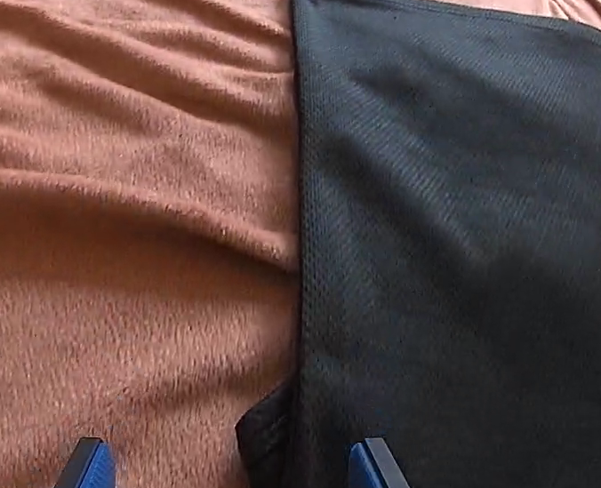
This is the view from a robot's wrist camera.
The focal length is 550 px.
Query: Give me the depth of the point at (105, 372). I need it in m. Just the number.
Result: 0.151
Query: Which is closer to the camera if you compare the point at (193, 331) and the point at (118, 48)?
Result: point at (193, 331)
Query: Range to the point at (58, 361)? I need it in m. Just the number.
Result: 0.151
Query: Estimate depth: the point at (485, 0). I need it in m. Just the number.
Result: 0.305
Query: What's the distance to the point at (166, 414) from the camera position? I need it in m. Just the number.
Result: 0.149
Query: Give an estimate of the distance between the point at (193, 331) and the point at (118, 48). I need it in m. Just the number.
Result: 0.140
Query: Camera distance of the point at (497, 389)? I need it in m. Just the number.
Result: 0.159
